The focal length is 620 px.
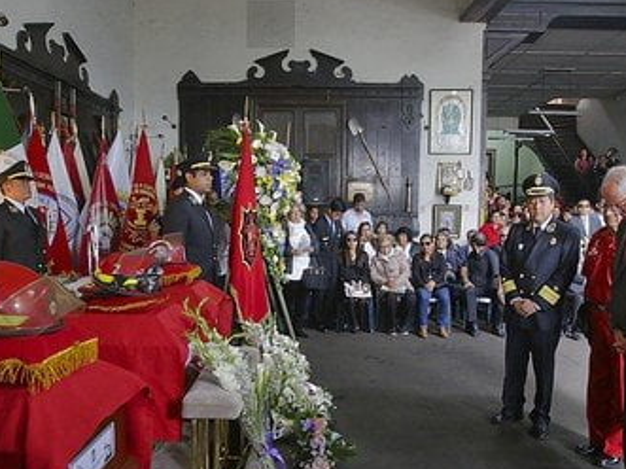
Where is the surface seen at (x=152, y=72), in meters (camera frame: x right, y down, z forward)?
(-2.31, -2.31, 8.99)

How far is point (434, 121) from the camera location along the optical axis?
8808 millimetres

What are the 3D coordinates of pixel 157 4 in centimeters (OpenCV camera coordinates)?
(-221, -327, 899)

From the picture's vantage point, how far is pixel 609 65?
1259 centimetres

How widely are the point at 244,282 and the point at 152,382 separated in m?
1.60

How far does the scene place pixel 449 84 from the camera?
8.80 m

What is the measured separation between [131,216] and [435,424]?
3.78 m

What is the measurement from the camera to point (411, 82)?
878 centimetres

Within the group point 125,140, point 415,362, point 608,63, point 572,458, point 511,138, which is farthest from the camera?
point 511,138

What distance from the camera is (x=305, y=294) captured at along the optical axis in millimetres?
7441

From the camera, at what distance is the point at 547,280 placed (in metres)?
4.00

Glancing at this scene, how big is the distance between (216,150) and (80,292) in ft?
6.74

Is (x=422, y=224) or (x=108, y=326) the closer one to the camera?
(x=108, y=326)

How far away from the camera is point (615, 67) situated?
12756mm

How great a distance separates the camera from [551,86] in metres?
14.5

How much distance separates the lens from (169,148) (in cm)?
903

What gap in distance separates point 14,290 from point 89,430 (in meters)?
0.45

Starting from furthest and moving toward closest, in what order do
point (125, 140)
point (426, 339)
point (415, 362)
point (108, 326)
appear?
point (125, 140), point (426, 339), point (415, 362), point (108, 326)

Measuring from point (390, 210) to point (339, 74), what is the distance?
6.80 ft

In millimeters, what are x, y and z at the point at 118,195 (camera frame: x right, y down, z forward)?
(-1991, -389, 6349)

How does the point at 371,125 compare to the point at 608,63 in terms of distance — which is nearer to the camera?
the point at 371,125

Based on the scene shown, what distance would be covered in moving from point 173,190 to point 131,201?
1.59 metres

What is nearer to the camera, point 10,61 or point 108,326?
point 108,326
